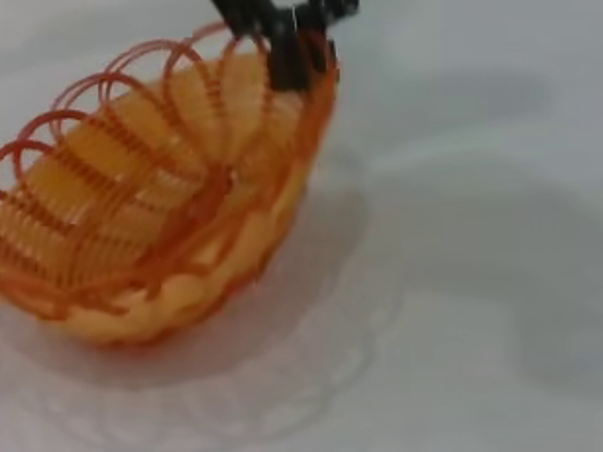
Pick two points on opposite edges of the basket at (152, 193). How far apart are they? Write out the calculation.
True size: about 14.3 cm
Edges: (20, 306), (325, 42)
Apparent size = sqrt((325 - 20)^2 + (306 - 42)^2) = 403 px
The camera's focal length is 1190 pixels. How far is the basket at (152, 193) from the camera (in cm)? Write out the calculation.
Depth = focal length * true size / apparent size = 1190 * 14.3 / 403 = 42.2 cm
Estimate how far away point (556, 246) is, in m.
0.453
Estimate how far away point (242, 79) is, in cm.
47.7
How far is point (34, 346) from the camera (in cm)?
39.9
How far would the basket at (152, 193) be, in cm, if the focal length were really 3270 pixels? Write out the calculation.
Depth = focal length * true size / apparent size = 3270 * 14.3 / 403 = 116.0 cm
